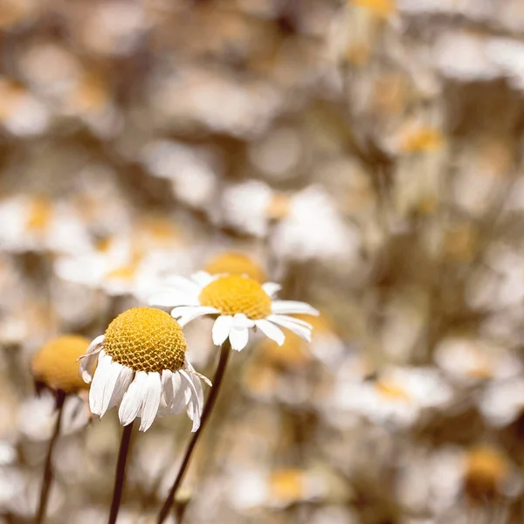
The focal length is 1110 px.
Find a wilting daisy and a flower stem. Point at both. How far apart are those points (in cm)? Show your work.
Wilting daisy: pixel (234, 306), depth ≈ 15.5 cm
Flower stem: pixel (196, 434), depth ≈ 13.6 cm
Difference in the image plane ≈ 1.5 cm
Depth difference = 15.5 − 13.6 = 1.9 cm
Straight-line distance = √(difference in the image plane² + depth difference²) = √(1.5² + 1.9²) = 2.4 cm
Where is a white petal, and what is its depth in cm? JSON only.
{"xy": [99, 383], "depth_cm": 13.2}
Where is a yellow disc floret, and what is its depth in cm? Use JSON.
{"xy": [146, 341], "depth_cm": 13.4}
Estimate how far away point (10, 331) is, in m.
0.203
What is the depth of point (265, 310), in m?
0.159
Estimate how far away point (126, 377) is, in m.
0.133
